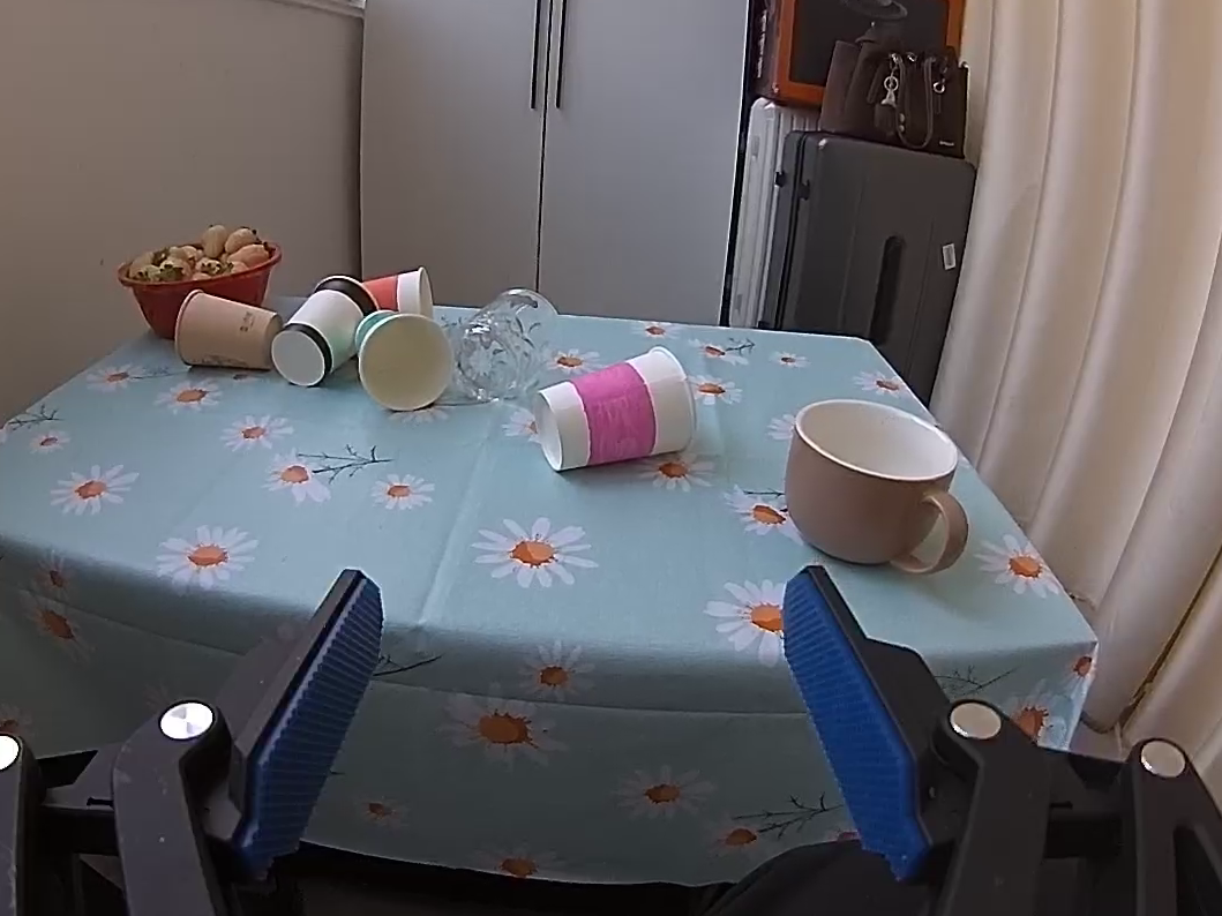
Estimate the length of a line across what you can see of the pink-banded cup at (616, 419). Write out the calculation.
Real size ≈ 6.3 cm
Edges: (598, 370), (632, 462)
Size in pixels = √((632 − 598)² + (462 − 370)²) = 98 px
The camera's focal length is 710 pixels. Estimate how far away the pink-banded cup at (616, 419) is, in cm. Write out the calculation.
Depth = focal length × real size ÷ size in pixels = 710 × 6.3 ÷ 98 = 45.6 cm
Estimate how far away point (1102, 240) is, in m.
0.86
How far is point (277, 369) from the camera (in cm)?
56.0
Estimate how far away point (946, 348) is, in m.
1.31
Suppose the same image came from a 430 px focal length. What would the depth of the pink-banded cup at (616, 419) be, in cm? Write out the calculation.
Depth = focal length × real size ÷ size in pixels = 430 × 6.3 ÷ 98 = 27.6 cm
